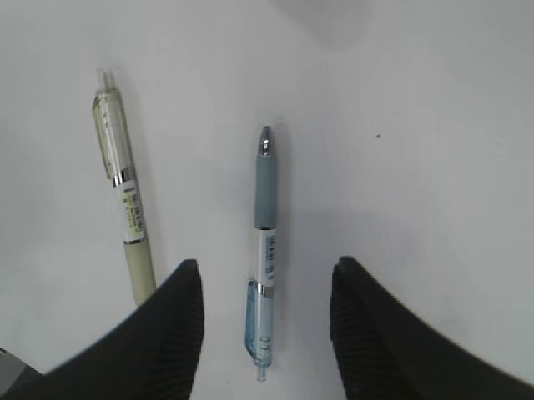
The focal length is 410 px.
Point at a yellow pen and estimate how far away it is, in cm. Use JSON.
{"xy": [123, 209], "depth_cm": 22.7}
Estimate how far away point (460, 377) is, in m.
0.064
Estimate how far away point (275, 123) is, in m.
0.222
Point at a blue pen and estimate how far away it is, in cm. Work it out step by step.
Position in the image: (264, 251)
Endpoints: (257, 372), (265, 126)
Span in pixels = √((265 - 257)² + (372 - 126)²) = 246 px
True span ≈ 14.8 cm
Distance from the camera = focal length · true span / span in pixels = 410 · 14.8 / 246 = 24.7 cm
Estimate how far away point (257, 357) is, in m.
0.239
